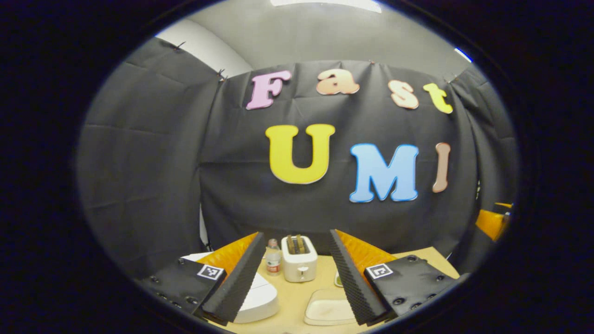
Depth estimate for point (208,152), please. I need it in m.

0.797 meters

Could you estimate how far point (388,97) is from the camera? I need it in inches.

22.7 inches

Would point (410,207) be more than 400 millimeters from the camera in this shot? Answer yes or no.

yes

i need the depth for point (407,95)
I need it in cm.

54.2 centimeters

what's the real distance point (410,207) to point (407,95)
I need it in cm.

67.6 centimeters

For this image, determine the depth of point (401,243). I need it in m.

0.544 meters

